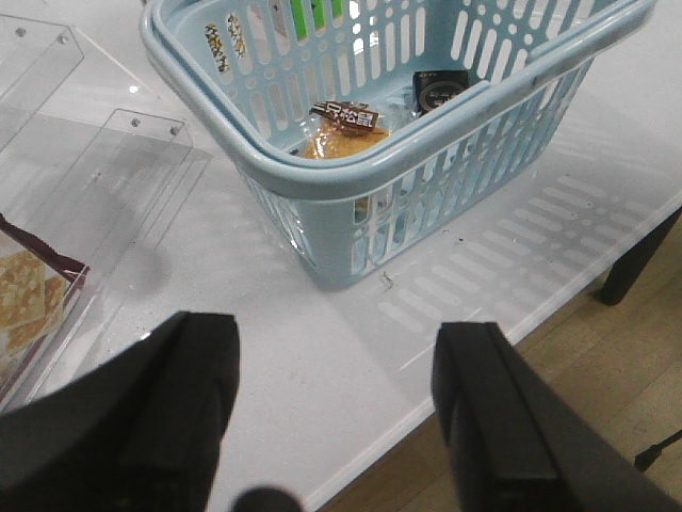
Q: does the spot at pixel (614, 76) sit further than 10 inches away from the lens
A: yes
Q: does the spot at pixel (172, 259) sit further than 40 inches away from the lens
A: no
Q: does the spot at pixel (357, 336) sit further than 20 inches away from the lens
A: no
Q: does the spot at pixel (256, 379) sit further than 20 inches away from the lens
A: no
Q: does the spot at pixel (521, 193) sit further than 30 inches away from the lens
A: no
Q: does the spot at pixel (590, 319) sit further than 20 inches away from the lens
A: yes
